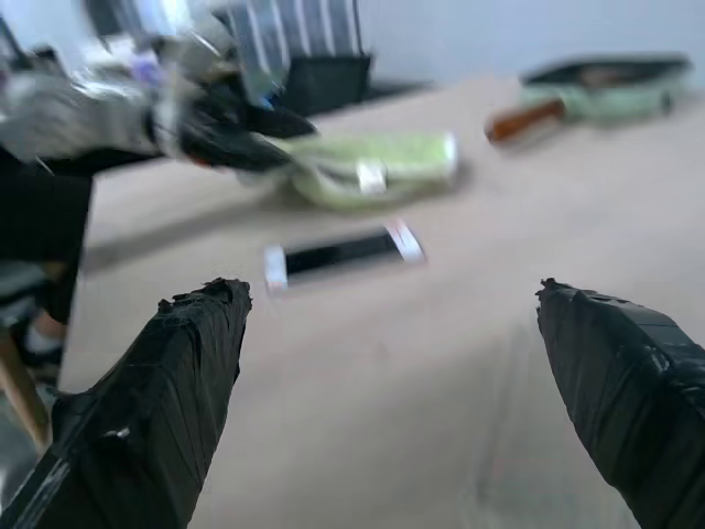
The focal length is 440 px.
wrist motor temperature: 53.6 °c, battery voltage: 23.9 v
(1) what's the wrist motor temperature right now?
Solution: 53.6 °c
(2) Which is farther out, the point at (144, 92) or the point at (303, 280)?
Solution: The point at (144, 92)
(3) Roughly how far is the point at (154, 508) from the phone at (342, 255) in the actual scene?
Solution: 28.5 centimetres
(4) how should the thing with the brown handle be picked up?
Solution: grip it by the handle
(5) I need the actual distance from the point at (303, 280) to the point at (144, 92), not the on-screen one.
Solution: 22.0 centimetres
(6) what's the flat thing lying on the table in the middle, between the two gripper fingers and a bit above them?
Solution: a white phone with a black screen
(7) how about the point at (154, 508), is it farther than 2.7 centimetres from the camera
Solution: Yes
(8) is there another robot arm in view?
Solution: yes, there's one at the upper left.
